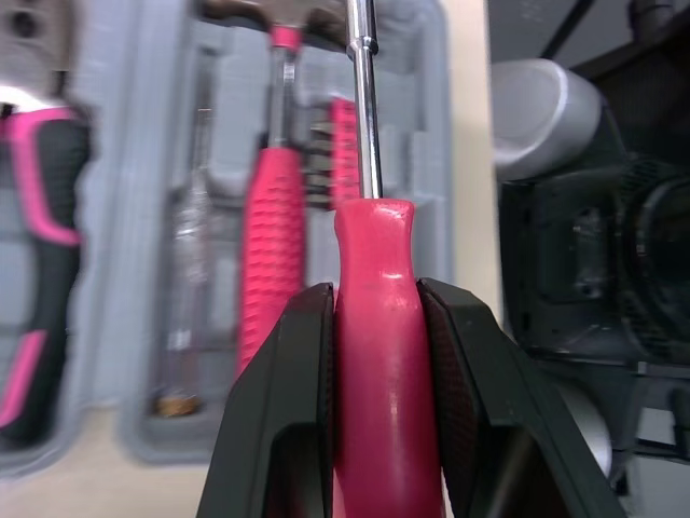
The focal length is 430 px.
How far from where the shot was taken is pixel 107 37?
0.142m

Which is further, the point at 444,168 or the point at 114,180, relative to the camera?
the point at 444,168

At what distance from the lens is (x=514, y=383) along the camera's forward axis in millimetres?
62

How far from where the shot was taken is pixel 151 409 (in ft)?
0.417

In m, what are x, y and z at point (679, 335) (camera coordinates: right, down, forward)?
(0.182, 0.040, 0.225)

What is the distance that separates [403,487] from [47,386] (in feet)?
0.363

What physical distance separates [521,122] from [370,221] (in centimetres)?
28.7

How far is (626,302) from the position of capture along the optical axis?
0.807 feet

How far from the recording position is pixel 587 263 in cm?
27.3

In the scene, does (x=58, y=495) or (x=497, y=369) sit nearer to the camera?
(x=497, y=369)

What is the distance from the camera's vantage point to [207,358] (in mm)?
137

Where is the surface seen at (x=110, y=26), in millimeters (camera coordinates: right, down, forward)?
(-77, -79, 143)

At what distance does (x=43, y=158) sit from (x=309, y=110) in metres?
0.088

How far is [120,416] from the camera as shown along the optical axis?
4.92 inches

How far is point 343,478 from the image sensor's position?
0.074 meters

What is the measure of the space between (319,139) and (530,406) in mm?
125

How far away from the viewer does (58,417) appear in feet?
0.405

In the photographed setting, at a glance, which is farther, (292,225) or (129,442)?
(292,225)

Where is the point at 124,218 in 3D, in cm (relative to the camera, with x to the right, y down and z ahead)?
(-6.8, -1.3, 13.4)

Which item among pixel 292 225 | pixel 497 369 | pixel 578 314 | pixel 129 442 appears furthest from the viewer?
pixel 578 314

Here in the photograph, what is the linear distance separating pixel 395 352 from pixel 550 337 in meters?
0.263

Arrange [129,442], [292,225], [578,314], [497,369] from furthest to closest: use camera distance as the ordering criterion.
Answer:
[578,314] > [292,225] > [129,442] > [497,369]

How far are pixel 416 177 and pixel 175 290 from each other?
3.80 inches
